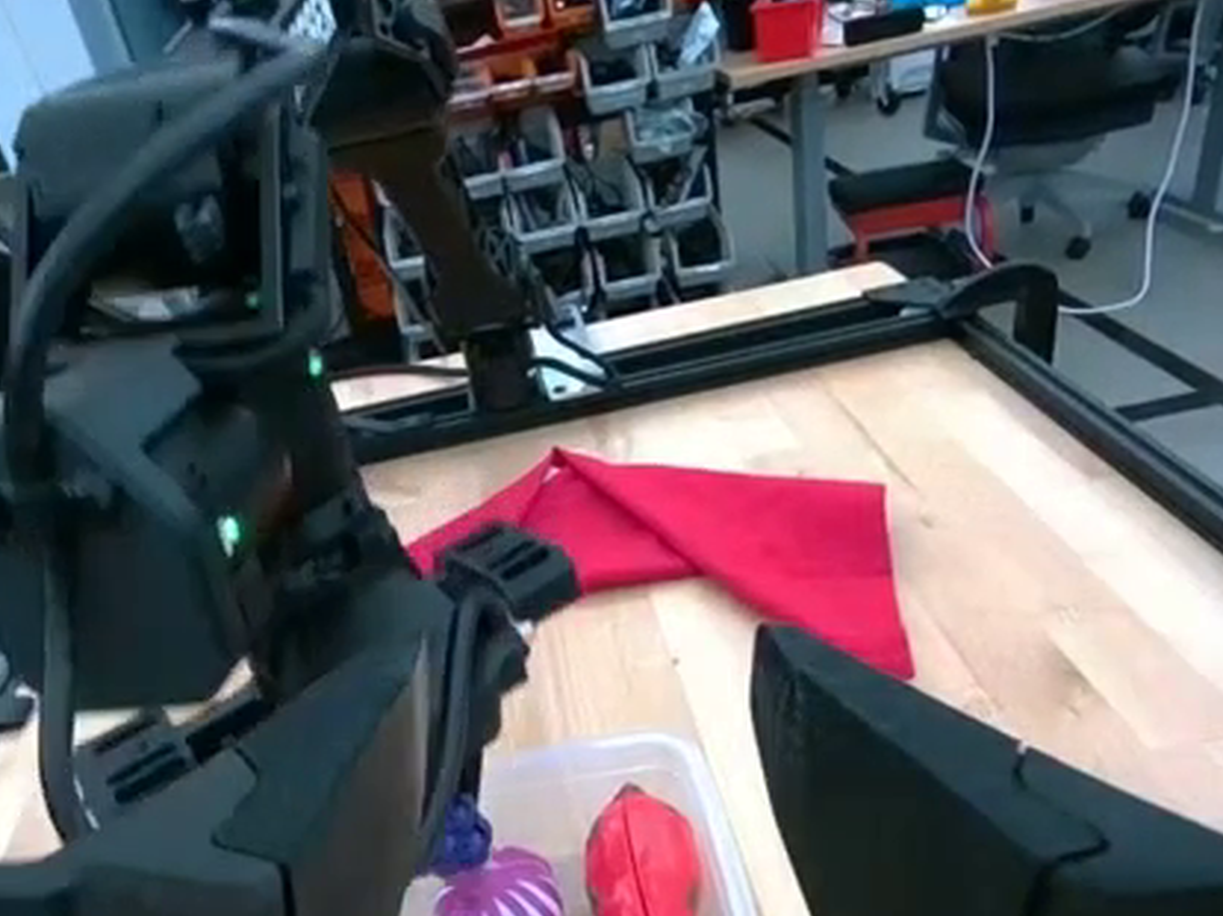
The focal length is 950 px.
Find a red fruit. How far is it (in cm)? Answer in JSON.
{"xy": [640, 849], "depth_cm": 37.6}
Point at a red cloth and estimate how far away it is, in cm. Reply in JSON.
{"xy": [776, 537], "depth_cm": 58.0}
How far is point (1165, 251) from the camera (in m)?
2.902
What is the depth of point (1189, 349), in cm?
238.7
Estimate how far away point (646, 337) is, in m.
0.879
